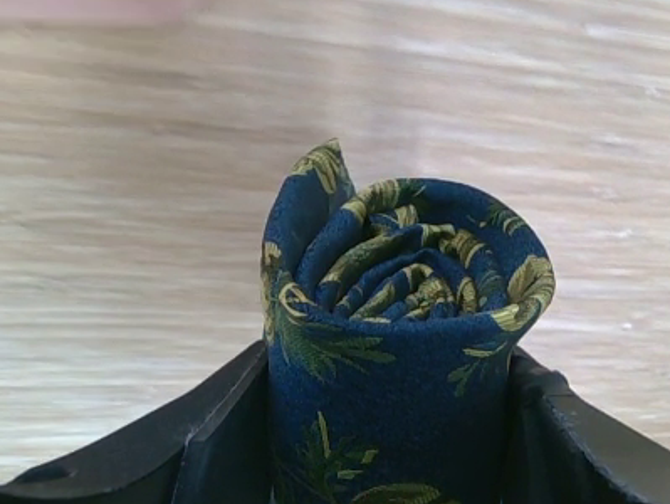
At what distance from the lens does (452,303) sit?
124mm

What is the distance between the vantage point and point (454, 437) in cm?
10.9

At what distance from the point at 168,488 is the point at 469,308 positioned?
0.216 feet

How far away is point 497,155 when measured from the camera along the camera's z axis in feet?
0.86

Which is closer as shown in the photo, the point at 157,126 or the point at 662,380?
the point at 157,126

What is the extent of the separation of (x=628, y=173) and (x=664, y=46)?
56 millimetres

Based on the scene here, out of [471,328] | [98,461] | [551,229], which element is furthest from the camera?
[551,229]

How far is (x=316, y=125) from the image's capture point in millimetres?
247

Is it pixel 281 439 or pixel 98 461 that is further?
pixel 281 439

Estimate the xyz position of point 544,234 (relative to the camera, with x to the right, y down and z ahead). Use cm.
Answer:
(8.8, -0.7, 26.9)

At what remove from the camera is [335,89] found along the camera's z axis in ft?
0.81

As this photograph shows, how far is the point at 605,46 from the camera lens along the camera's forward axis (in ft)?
0.87

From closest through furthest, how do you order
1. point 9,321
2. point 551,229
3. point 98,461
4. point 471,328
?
point 98,461 < point 471,328 < point 9,321 < point 551,229

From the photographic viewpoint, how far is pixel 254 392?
11.4cm

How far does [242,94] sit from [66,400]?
0.411ft

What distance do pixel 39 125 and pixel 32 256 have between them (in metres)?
0.04

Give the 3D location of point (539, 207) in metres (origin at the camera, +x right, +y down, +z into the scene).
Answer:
(0.085, -0.018, 0.267)

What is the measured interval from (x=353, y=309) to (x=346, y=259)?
0.44 inches

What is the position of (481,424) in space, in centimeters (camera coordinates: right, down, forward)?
(2.5, 3.0, 11.1)

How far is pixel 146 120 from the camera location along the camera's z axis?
0.24m

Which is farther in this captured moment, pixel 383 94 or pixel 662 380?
pixel 662 380

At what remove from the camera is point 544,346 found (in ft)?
0.90

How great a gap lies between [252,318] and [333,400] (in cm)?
14.6
